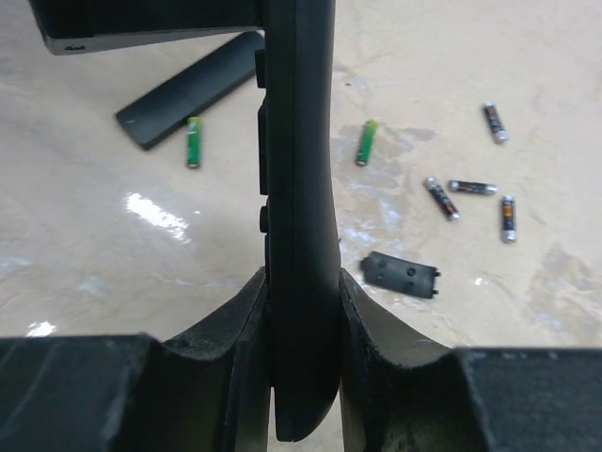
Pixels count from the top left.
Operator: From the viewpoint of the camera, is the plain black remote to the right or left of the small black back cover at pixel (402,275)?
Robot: left
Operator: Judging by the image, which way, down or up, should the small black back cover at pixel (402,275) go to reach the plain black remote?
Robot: up
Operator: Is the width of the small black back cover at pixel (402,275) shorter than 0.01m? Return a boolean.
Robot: false
